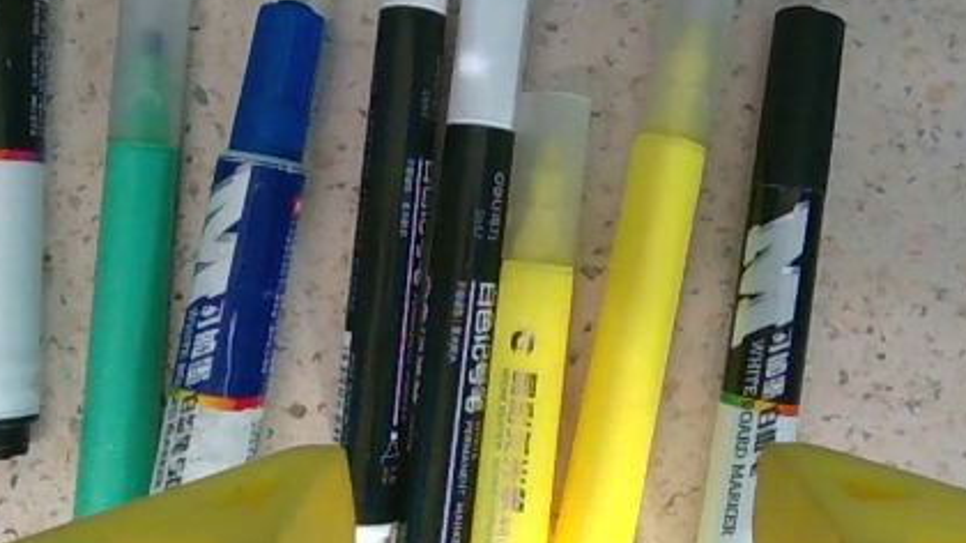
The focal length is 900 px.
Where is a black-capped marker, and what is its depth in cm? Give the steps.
Position in the image: (799, 81)
Endpoints: (728, 349), (804, 360)
Apparent size = √((804 - 728)² + (360 - 349)²) = 77 px
Physical size ≈ 1.5 cm
Depth = focal length · physical size / apparent size = 900 · 1.5 / 77 = 17.5 cm
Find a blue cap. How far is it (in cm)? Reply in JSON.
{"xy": [286, 67], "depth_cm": 19.1}
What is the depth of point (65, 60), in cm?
21.0
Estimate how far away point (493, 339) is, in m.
0.18
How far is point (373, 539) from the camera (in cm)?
18.1
